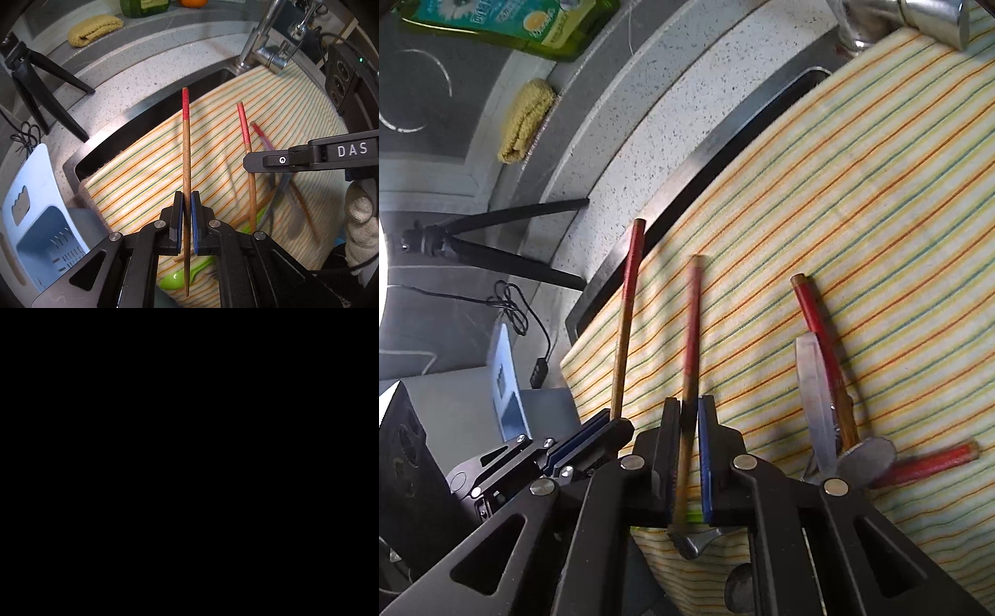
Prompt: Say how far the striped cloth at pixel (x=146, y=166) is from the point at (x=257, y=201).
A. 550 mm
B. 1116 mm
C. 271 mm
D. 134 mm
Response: D. 134 mm

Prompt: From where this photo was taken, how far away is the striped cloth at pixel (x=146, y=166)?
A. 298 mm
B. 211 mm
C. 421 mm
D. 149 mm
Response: D. 149 mm

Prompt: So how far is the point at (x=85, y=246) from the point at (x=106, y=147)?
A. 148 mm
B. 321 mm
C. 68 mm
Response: A. 148 mm

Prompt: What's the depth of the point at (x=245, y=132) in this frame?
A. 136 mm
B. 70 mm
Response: A. 136 mm

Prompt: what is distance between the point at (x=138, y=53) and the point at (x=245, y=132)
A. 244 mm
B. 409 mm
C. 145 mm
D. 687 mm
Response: A. 244 mm

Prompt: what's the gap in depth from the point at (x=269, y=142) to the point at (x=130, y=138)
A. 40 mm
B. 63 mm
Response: A. 40 mm

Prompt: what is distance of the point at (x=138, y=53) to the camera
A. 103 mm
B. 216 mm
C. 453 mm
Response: B. 216 mm

